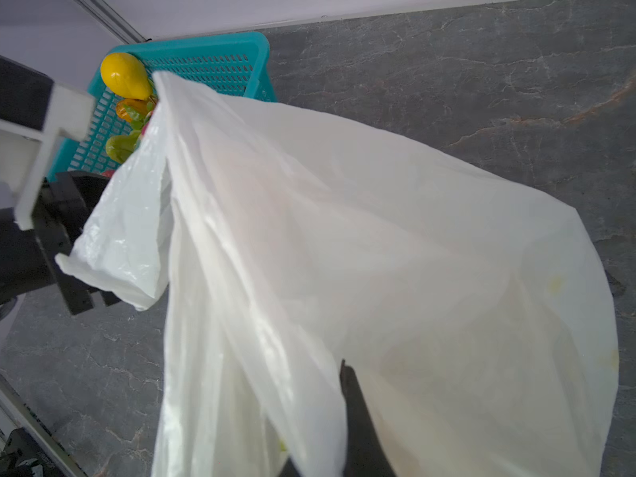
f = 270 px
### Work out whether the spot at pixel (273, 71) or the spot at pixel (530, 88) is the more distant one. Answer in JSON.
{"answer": "spot at pixel (273, 71)"}

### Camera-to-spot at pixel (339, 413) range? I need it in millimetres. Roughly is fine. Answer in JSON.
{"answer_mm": 73}

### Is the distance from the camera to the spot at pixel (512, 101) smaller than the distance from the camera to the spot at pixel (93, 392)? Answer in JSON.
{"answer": true}

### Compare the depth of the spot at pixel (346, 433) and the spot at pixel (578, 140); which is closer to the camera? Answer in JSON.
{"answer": "spot at pixel (346, 433)"}

